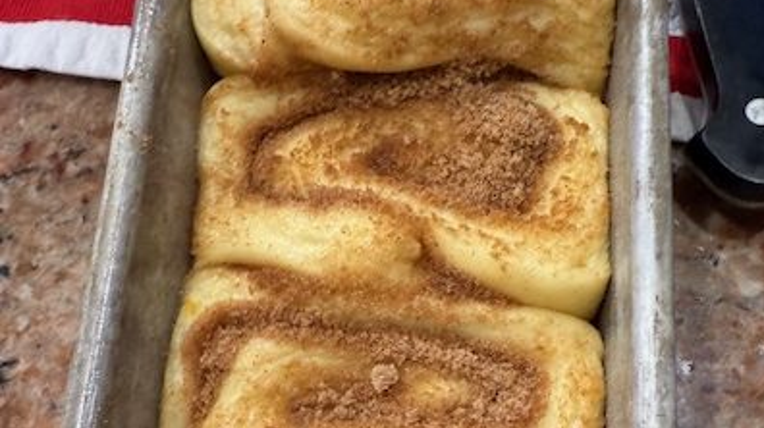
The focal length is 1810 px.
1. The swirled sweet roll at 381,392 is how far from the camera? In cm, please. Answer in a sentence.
The swirled sweet roll at 381,392 sits 38.7 centimeters from the camera.
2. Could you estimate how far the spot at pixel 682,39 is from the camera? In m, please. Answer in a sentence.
From the lens, the spot at pixel 682,39 is about 0.456 meters away.
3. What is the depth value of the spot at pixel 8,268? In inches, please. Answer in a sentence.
Looking through the camera, the spot at pixel 8,268 is about 17.7 inches away.
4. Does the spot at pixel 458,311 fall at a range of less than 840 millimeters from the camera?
Yes
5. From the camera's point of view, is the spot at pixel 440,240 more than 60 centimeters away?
No
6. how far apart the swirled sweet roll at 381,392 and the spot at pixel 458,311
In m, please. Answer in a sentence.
The straight-line distance between the swirled sweet roll at 381,392 and the spot at pixel 458,311 is 0.025 meters.
